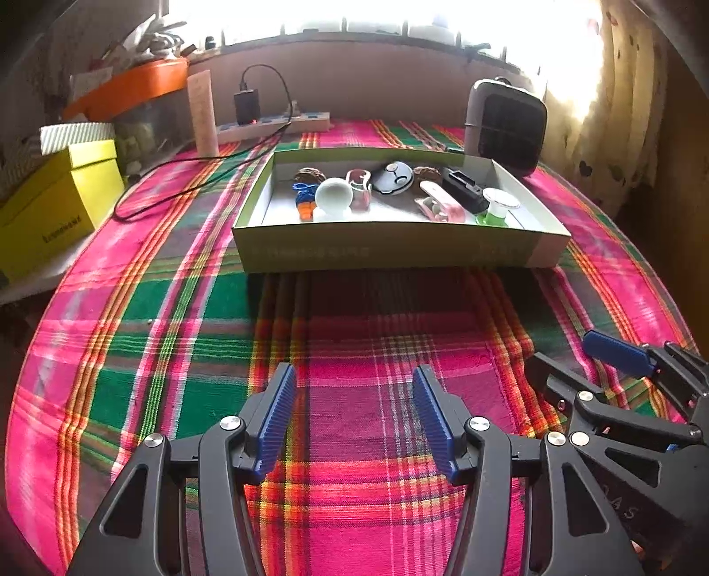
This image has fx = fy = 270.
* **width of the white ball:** 2.5 cm
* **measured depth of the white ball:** 17.3 cm
